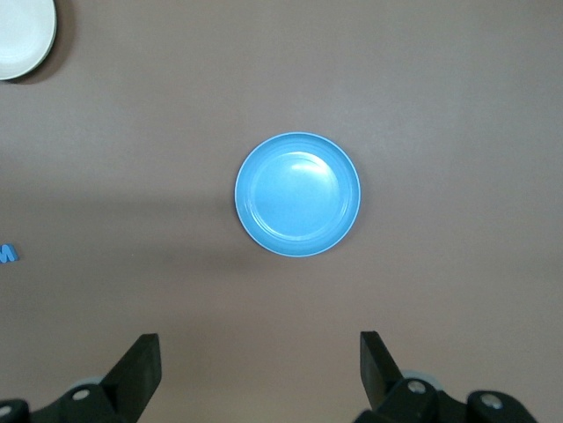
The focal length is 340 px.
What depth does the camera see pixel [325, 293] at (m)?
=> 0.582 meters
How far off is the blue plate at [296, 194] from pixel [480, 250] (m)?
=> 0.319 meters
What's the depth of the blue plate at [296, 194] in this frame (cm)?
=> 55.3 centimeters
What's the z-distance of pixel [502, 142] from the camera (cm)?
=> 53.4 centimeters
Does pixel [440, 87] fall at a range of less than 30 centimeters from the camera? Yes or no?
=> no
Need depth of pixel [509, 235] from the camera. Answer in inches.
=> 21.8 inches
